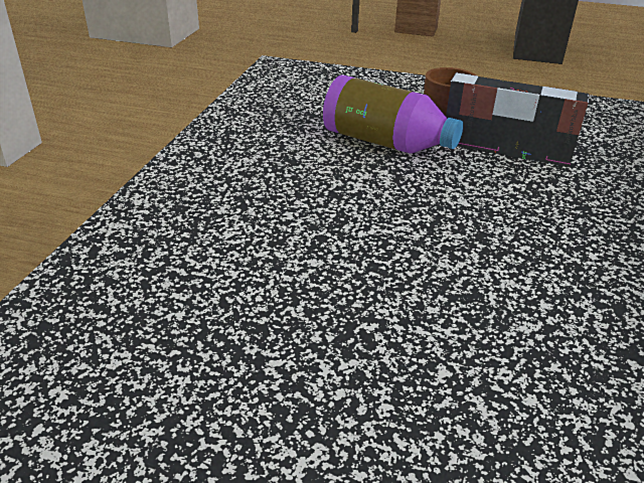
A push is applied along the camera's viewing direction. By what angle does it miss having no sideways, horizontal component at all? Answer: about 54 degrees
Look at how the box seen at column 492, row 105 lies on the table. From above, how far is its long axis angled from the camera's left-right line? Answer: about 21 degrees
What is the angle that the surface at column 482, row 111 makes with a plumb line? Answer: about 0 degrees
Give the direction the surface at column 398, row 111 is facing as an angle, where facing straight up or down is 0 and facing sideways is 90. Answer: about 48 degrees
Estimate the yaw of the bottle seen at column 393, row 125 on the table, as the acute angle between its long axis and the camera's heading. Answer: about 60 degrees
